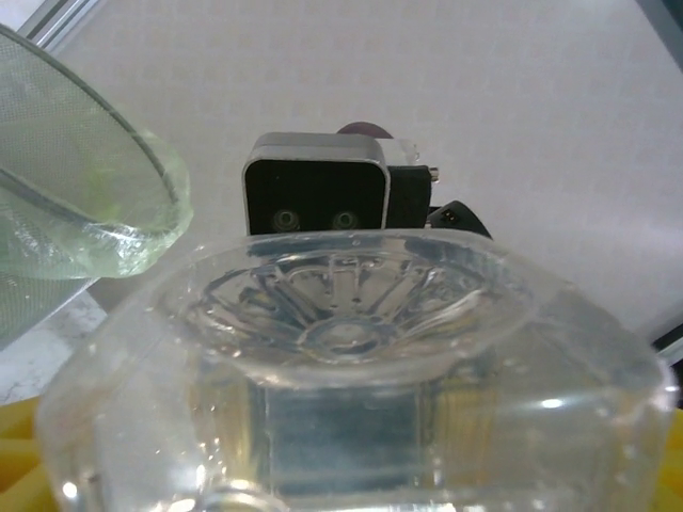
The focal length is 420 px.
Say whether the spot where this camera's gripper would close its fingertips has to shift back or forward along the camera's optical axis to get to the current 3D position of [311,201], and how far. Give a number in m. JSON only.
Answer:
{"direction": "forward", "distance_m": 0.036}

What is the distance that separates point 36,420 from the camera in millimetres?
70

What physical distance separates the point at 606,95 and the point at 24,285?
0.78 metres

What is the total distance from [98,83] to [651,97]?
878 millimetres

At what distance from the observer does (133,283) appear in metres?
0.73

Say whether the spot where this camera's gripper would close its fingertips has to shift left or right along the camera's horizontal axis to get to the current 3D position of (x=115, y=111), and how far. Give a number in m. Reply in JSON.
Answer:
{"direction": "left", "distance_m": 0.265}

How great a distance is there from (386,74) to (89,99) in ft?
1.35

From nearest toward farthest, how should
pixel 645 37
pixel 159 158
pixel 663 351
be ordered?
pixel 159 158
pixel 645 37
pixel 663 351

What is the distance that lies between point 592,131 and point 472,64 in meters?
0.22

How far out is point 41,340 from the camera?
0.55 meters

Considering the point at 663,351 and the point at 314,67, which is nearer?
the point at 314,67

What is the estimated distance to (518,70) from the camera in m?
0.64

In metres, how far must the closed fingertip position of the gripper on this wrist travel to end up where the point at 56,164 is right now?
0.51

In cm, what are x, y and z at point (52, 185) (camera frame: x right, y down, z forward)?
(-32.9, -7.9, 47.4)

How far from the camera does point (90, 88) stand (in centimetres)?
47.0

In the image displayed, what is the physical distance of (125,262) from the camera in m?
0.35

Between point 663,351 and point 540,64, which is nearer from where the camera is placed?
point 540,64

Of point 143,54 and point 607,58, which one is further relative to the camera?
point 143,54

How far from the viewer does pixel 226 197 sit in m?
0.70

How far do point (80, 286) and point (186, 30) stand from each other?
0.48 meters

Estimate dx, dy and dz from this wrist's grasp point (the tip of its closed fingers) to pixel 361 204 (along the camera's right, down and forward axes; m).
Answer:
(0.006, -0.045, 0.033)

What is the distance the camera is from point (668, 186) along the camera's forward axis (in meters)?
0.66

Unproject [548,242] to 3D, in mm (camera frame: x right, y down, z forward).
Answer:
(341, -19, 682)

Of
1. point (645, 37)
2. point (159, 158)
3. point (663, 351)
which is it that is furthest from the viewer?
point (663, 351)

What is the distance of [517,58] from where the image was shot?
0.63 m

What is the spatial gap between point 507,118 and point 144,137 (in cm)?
52.4

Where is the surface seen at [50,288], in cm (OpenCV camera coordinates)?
(-24.5, 2.9, 35.0)
